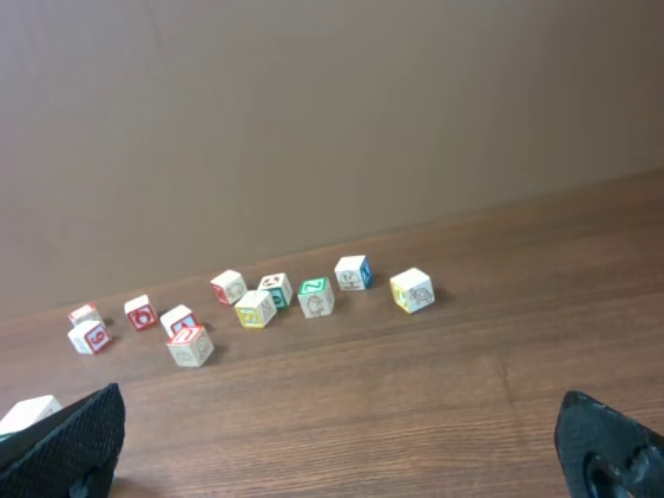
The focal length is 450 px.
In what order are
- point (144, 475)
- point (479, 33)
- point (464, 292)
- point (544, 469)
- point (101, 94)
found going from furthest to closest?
point (101, 94) > point (479, 33) > point (464, 292) > point (144, 475) > point (544, 469)

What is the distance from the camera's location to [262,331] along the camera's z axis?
1.609ft

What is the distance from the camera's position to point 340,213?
24.69 inches

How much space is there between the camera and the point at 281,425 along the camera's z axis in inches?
14.08

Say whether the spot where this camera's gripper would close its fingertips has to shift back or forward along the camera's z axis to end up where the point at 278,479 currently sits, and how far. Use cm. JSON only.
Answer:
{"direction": "forward", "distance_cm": 21.8}

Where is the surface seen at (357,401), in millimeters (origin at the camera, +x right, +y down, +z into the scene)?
(21, 122, 358)

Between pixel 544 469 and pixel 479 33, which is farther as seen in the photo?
pixel 479 33

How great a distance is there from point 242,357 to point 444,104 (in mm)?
383

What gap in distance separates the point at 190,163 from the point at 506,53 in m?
0.42

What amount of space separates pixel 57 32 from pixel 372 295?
19.31 inches

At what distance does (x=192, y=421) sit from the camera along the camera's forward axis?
15.37 inches

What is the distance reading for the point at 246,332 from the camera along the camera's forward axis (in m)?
0.50

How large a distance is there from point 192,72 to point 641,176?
1.923ft

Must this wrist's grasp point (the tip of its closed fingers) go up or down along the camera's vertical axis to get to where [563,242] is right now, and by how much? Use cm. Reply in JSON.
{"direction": "up", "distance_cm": 4.1}

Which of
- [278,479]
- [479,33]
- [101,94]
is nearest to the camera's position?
[278,479]

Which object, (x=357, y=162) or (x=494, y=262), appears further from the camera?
(x=357, y=162)

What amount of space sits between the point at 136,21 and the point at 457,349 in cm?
51.3

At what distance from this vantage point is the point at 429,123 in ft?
1.86

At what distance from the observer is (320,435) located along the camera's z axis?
33.8cm

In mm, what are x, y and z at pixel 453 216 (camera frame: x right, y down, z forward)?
(167, -45, 616)

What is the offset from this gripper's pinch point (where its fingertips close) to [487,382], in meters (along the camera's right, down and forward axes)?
(0.116, 0.066, 0.241)

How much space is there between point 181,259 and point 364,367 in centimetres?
38.8

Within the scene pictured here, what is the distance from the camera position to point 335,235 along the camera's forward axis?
0.64 metres

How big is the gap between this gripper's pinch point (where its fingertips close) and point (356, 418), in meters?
0.27

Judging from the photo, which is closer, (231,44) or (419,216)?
(231,44)

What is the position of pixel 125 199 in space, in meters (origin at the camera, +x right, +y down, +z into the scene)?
(-0.290, -0.069, 0.633)

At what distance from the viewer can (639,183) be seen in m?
0.55
